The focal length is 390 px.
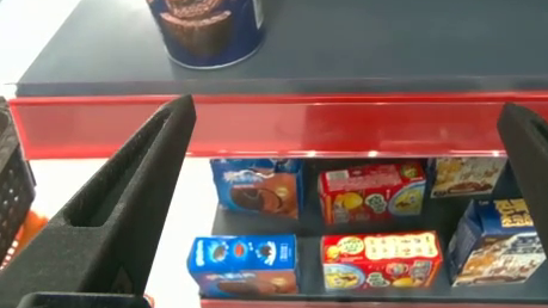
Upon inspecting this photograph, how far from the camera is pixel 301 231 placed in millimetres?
601

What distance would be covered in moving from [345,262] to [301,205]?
14.4 centimetres

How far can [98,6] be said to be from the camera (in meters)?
0.284

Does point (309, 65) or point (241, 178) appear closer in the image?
point (309, 65)

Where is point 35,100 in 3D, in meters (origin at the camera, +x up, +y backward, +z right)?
(0.031, -0.239, -0.137)

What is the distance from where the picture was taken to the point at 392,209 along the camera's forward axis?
570 millimetres

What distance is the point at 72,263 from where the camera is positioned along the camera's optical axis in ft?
0.247

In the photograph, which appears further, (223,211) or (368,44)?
(223,211)

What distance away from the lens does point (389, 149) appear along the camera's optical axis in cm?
22.4

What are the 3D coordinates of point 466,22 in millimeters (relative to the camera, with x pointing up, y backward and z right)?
(85, -236, 124)

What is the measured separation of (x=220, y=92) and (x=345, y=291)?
39.2cm

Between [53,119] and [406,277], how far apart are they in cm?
43.3

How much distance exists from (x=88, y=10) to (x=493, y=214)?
0.433m

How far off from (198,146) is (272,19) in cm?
9.6

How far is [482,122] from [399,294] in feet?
1.207

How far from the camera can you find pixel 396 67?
21.6 centimetres

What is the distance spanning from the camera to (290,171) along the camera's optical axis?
556 mm

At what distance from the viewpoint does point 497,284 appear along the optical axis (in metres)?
0.503

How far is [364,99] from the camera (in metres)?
0.211

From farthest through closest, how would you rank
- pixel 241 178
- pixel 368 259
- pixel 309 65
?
pixel 241 178
pixel 368 259
pixel 309 65

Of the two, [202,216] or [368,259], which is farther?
[202,216]

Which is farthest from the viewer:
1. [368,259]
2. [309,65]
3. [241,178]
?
[241,178]

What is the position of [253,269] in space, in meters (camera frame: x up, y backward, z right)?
(-0.140, -0.487, -0.023)
